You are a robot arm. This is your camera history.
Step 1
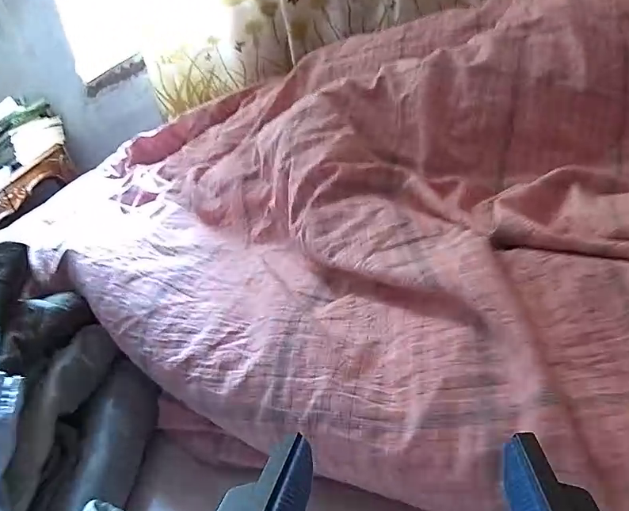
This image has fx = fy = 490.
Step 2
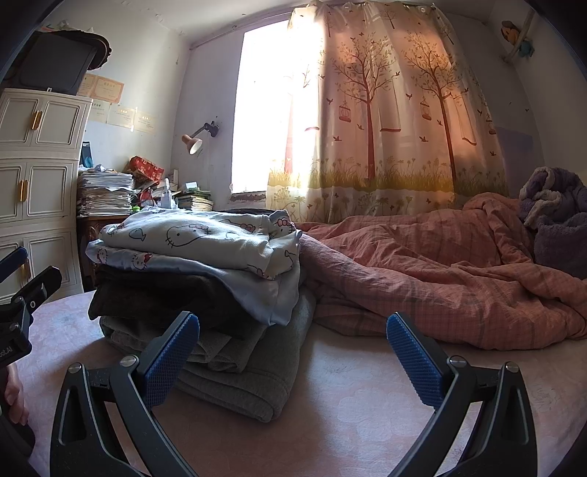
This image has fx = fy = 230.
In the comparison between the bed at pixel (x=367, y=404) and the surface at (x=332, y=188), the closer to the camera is the bed at pixel (x=367, y=404).
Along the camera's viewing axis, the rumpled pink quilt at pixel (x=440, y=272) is 340 mm out.
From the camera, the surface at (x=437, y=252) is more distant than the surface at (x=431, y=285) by 214 mm.
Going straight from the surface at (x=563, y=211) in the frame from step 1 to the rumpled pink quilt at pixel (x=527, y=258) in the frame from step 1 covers 55 mm.
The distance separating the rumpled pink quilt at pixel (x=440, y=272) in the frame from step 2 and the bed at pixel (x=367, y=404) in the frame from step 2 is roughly 272 mm.
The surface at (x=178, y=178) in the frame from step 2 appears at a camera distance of 1608 mm.
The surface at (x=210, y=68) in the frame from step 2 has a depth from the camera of 1420 mm.
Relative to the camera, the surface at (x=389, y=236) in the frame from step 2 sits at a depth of 549 mm.
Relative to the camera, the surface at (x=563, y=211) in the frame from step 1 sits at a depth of 280 mm.
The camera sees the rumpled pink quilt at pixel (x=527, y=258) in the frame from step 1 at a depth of 254 mm.
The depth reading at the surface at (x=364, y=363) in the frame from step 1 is 247 mm.
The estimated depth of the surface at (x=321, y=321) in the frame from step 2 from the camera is 373 mm.
